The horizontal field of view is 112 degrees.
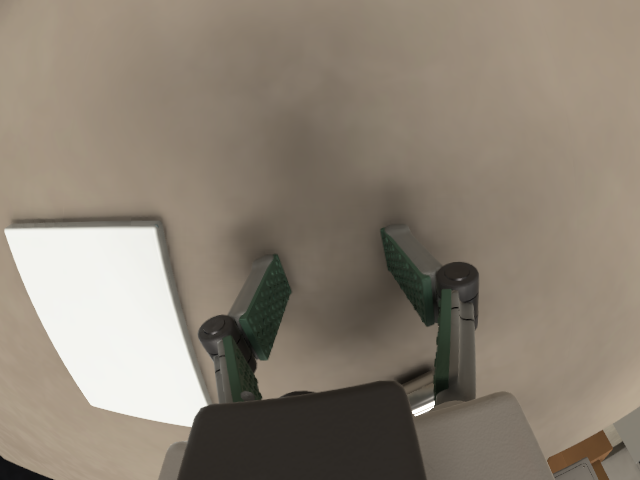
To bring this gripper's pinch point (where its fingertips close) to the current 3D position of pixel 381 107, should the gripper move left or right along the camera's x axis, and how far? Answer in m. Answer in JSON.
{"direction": "right", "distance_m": 0.020}

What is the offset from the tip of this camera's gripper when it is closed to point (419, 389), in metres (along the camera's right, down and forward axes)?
(0.057, 0.082, 0.033)

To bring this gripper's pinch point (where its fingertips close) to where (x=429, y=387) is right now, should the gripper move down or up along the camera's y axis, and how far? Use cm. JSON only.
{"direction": "down", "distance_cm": 8.0}

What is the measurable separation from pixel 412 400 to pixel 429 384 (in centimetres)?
1.5

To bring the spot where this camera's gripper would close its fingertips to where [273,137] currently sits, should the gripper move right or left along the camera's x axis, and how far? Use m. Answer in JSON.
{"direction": "left", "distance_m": 0.028}

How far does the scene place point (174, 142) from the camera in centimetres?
13.8

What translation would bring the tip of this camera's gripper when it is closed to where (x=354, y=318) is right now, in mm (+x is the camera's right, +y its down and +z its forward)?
(13, 30, 26)

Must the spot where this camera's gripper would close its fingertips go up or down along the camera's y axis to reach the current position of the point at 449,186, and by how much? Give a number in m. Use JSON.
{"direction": "up", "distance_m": 0.040}

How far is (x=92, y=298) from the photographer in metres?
0.167

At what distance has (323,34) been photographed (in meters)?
0.119

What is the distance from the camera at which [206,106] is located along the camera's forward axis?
0.131 m

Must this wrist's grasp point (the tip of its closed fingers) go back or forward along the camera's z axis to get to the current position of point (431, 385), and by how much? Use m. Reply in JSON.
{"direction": "forward", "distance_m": 0.030}

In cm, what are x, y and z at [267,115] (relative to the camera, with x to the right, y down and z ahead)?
(-2.3, -5.4, 13.4)

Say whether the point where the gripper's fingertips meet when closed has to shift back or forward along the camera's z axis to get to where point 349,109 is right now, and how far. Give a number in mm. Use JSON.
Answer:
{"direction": "back", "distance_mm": 24}

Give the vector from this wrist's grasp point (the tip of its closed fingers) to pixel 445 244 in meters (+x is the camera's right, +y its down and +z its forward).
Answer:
(0.058, -0.012, 0.005)

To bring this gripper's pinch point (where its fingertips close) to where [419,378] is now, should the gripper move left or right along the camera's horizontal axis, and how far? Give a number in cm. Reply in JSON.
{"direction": "right", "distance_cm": 6.0}

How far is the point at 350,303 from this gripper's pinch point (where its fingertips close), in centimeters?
3.1

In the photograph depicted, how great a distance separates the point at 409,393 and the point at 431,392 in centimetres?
1.5

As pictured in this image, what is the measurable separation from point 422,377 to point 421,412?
0.024 m

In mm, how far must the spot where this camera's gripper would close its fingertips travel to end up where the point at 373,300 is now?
36
